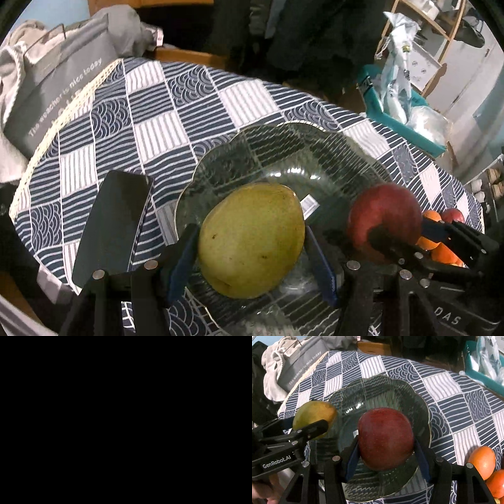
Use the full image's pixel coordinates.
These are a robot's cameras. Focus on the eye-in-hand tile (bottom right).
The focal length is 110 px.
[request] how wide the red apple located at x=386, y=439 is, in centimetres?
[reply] Approximately 5.2 cm.
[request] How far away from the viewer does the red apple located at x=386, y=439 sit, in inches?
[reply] Approximately 3.4 in.
